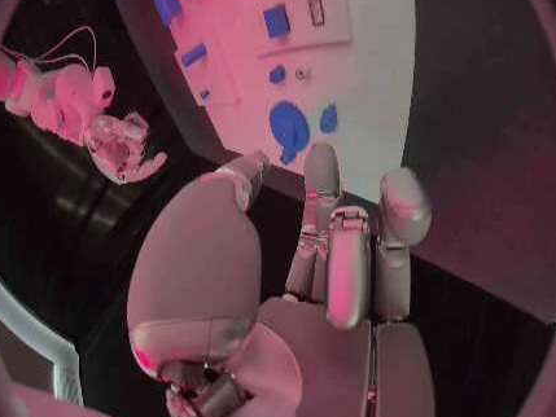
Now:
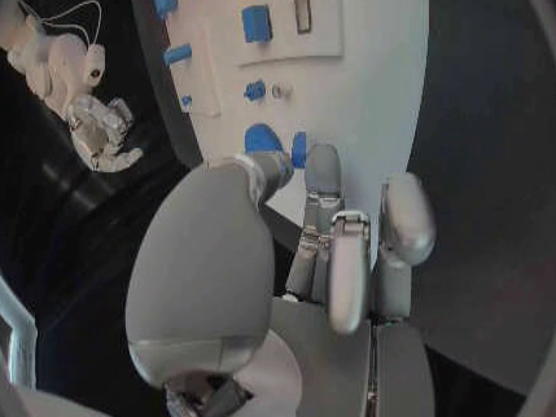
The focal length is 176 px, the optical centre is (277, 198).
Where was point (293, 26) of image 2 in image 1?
[308, 20]
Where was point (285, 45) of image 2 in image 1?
[303, 36]
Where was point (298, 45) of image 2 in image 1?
[314, 35]
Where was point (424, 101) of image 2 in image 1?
[418, 68]
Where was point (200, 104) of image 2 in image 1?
[218, 95]
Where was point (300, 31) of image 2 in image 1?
[314, 24]
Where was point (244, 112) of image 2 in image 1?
[267, 94]
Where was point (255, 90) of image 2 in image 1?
[277, 74]
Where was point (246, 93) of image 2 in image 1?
[268, 79]
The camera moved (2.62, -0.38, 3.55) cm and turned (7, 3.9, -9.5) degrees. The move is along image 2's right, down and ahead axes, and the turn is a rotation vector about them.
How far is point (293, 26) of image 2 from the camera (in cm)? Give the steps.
Same point in image 1: (308, 20)
Lens distortion: too large to triangulate
Depth ≈ 10.4 cm
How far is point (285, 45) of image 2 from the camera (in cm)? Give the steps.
Same point in image 1: (303, 36)
Lens distortion: too large to triangulate
Depth ≈ 11.7 cm
